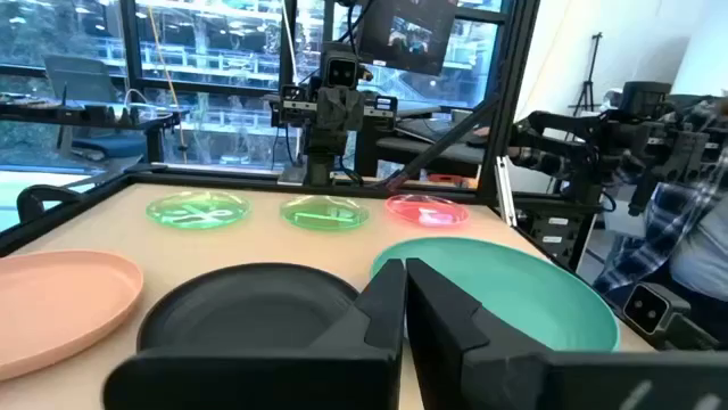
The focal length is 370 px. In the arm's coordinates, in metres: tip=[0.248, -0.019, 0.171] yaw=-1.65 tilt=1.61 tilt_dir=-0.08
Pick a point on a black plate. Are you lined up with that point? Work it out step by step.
Black plate: at (258, 305)
Where the gripper would land if it went straight down: below the image
Offset right in the image ≈ -0.104 m
Offset up in the image ≈ 0.238 m
Image right, in the arm's axes = (cos(yaw), sin(yaw)) = (cos(-1.65), sin(-1.65)) = (-0.079, -0.997)
Image up, in the arm's axes = (-sin(yaw), cos(yaw)) = (0.997, -0.079)
Move = offset right × image right + offset up × image up = -0.104 × (-0.079, -0.997) + 0.238 × (0.997, -0.079) = (0.246, 0.085) m
New position = tip + move = (0.248, -0.019) + (0.246, 0.085) = (0.494, 0.066) m
Length of the move = √(0.246² + 0.085²) = 0.260 m
Lined up (within 0.02 m)? 0.260 ≥ 0.02, so no
